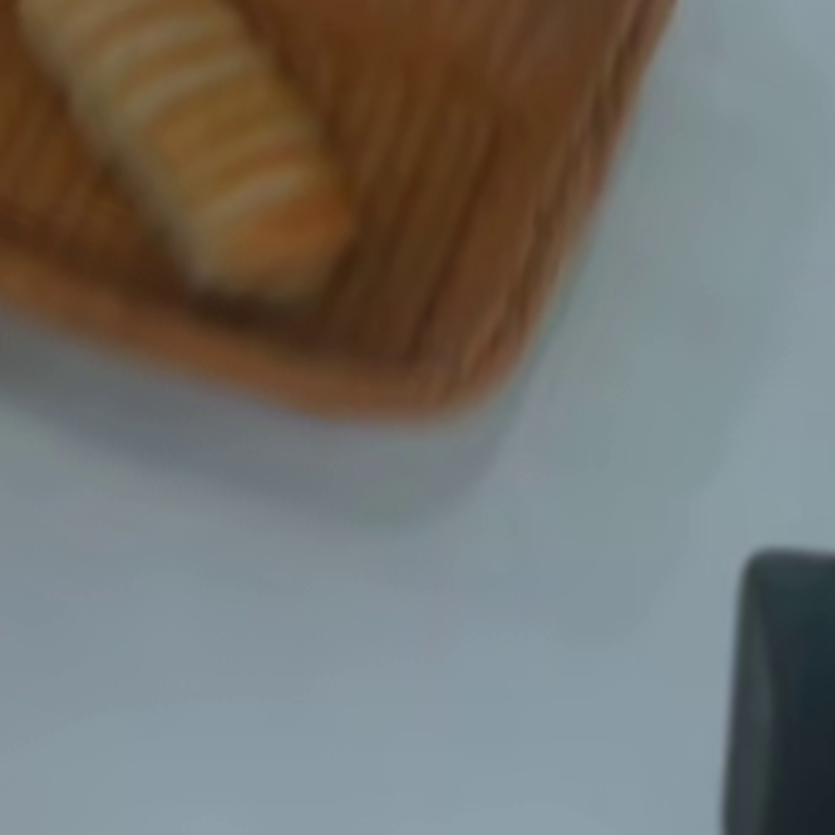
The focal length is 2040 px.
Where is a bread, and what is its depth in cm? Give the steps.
Position in the image: (183, 112)
Endpoints: (111, 167), (270, 54)
Size in the image = sqrt((270 - 111)^2 + (167 - 54)^2) = 195 px
Real size: about 6.1 cm
Distance from the camera = focal length * real size / size in the image = 2040 * 6.1 / 195 = 63.8 cm
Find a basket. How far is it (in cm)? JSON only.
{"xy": [600, 159], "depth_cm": 58.0}
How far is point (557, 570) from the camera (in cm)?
61.2
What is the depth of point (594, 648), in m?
0.60
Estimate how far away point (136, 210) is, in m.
0.65
